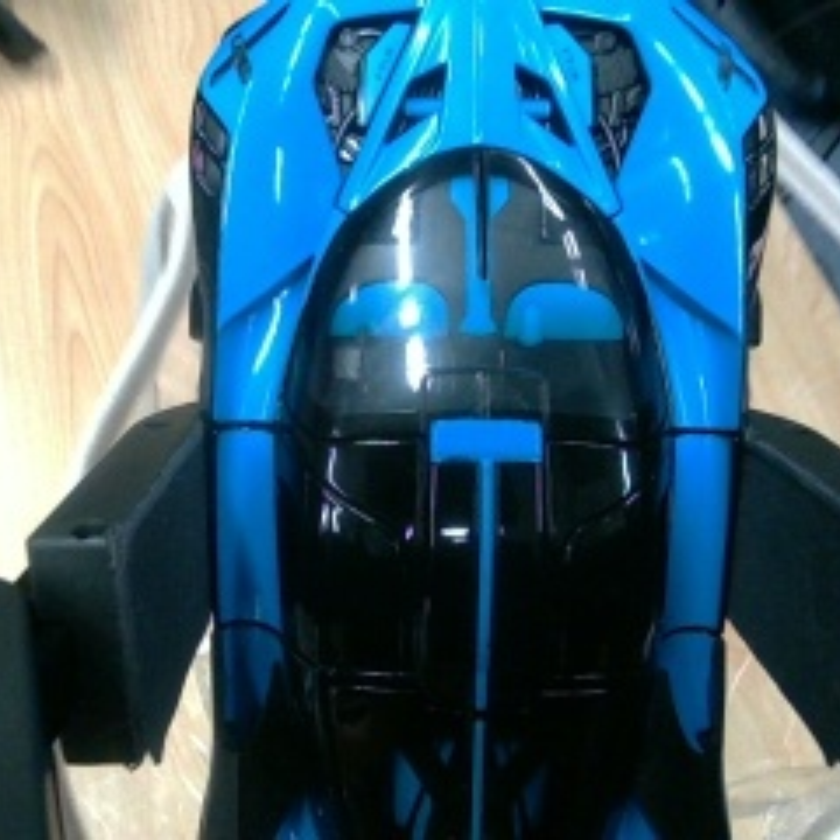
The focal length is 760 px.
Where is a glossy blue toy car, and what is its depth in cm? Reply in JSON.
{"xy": [484, 166], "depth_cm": 7.6}
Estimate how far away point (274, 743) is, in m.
0.078
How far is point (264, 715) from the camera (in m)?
0.078
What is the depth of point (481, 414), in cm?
7.3
